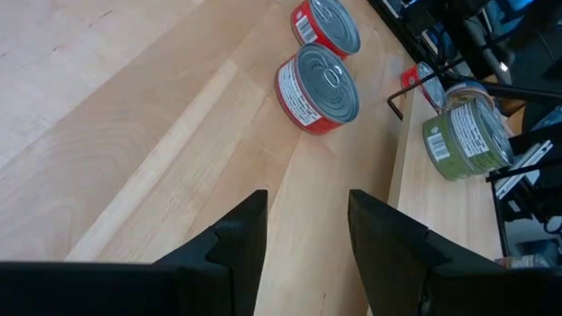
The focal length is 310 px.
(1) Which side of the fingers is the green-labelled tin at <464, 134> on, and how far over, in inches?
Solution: right: 7.5
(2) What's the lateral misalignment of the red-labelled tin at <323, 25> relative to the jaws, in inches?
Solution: right: 1.3
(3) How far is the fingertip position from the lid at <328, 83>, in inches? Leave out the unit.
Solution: 8.3
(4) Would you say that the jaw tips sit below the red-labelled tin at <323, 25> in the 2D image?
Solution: yes
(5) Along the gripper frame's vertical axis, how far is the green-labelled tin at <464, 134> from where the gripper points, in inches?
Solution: down: 1.8
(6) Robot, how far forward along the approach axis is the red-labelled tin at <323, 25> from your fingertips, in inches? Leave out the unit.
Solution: 10.5
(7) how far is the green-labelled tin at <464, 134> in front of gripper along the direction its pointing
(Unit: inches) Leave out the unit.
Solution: 9.0
